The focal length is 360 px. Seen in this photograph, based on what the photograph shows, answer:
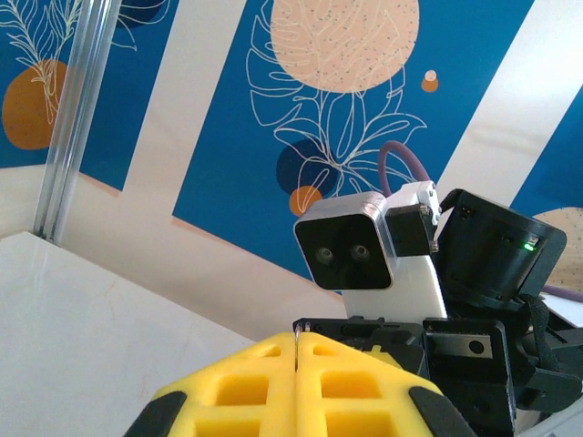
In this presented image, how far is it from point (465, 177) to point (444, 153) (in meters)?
0.055

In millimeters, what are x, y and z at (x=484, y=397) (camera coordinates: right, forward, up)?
(83, 153, -78)

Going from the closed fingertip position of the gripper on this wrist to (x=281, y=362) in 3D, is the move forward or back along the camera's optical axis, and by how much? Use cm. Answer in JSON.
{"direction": "back", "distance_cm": 2.0}

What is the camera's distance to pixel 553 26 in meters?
0.535

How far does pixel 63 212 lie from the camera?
2.367ft

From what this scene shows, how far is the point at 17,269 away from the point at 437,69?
2.457ft

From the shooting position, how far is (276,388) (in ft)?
0.215

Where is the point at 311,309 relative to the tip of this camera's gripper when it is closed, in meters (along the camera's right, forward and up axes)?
(0.035, 0.597, -0.143)

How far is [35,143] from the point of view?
24.76 inches

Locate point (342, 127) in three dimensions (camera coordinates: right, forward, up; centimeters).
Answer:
(8.5, 61.2, 15.6)

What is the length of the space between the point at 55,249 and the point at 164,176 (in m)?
0.241

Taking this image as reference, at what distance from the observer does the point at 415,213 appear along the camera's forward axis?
15.3 cm

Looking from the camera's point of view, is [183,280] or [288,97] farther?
[183,280]

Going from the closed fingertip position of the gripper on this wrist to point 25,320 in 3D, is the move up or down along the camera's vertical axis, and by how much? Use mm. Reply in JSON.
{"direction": "down", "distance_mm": 106}

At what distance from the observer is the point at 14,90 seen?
0.550 metres

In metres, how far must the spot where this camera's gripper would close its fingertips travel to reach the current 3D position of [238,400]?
0.026

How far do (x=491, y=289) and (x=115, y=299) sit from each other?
1.897ft

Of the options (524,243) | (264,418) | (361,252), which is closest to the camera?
(264,418)

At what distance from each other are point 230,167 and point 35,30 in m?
0.360

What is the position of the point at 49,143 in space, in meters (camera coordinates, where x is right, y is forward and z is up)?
(-0.451, 0.660, 0.139)

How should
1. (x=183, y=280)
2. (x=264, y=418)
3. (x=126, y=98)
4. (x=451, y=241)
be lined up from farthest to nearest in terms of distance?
(x=183, y=280), (x=126, y=98), (x=451, y=241), (x=264, y=418)

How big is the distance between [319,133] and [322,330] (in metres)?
0.482

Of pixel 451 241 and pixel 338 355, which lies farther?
pixel 451 241

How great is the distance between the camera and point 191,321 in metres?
0.628

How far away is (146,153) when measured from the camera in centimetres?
67.7

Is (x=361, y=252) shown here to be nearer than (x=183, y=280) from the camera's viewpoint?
Yes

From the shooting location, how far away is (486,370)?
0.157m
